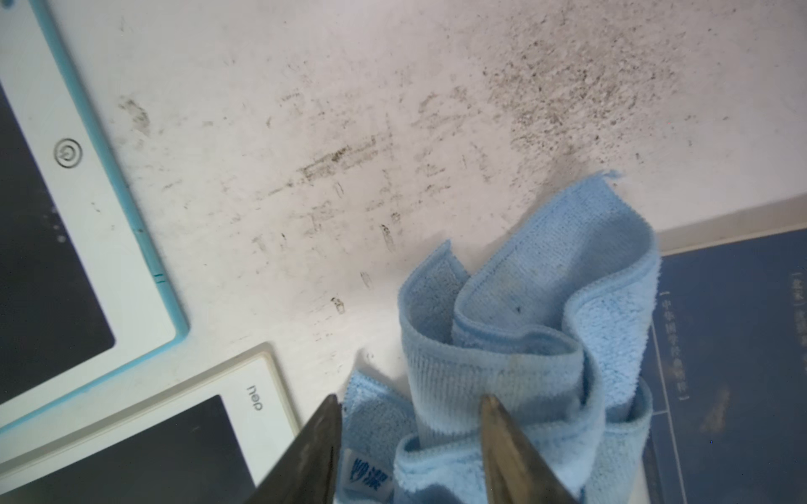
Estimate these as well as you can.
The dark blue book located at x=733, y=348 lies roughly 16 centimetres from the fingertips.
